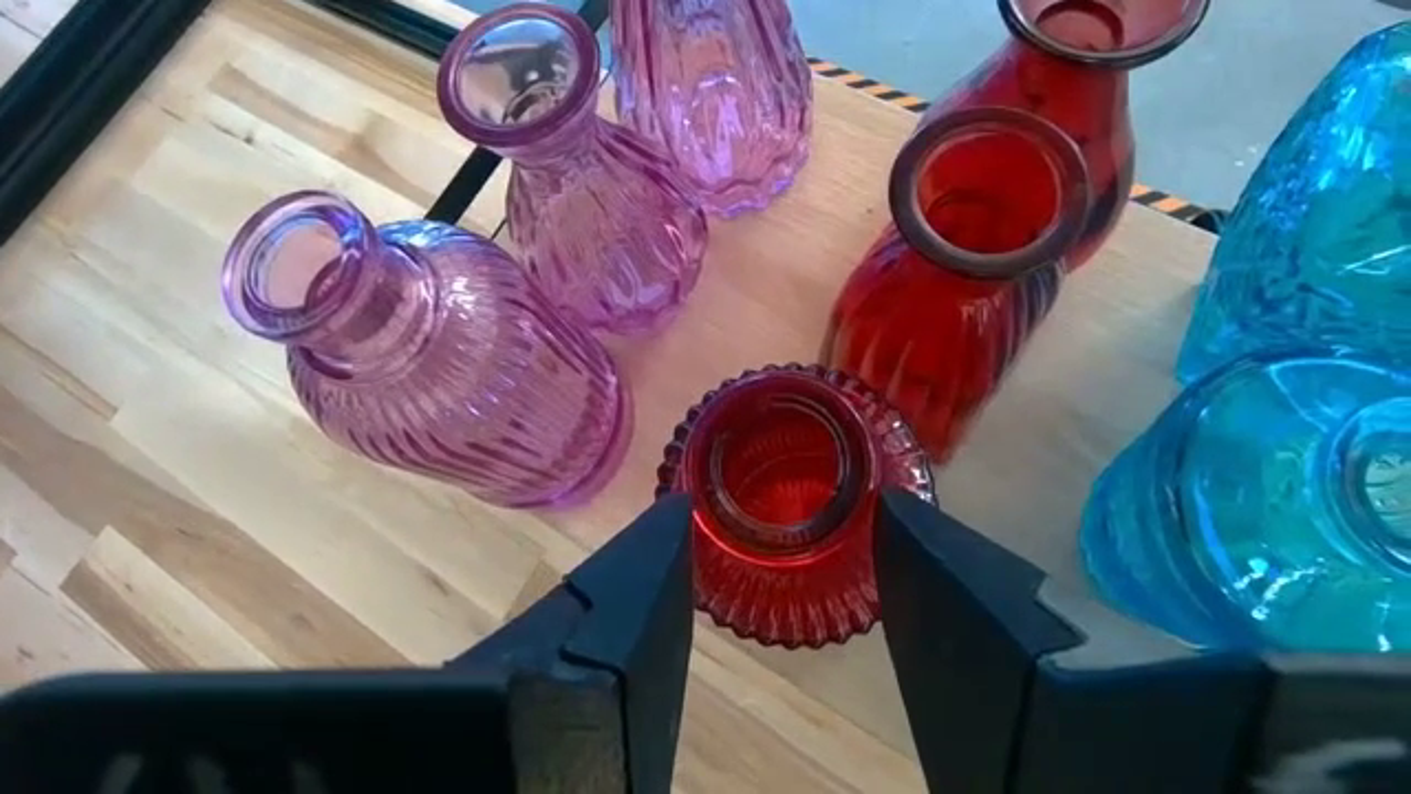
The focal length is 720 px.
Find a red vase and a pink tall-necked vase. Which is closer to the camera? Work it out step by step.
Red vase: at (790, 448), depth ≈ 11.8 cm
Pink tall-necked vase: at (605, 210), depth ≈ 19.9 cm
Depths: 11.8 < 19.9
Answer: red vase
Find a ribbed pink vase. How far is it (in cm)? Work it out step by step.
Position in the image: (453, 382)
Opposite edges: (385, 461), (469, 231)
Span in the image = √((469 - 385)² + (461 - 231)²) = 245 px
Physical span ≈ 5.6 cm
Depth = focal length × physical span / span in the image = 720 × 5.6 / 245 = 16.5 cm
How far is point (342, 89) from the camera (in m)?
0.50
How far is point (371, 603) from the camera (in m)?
0.40
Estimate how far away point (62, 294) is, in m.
0.49
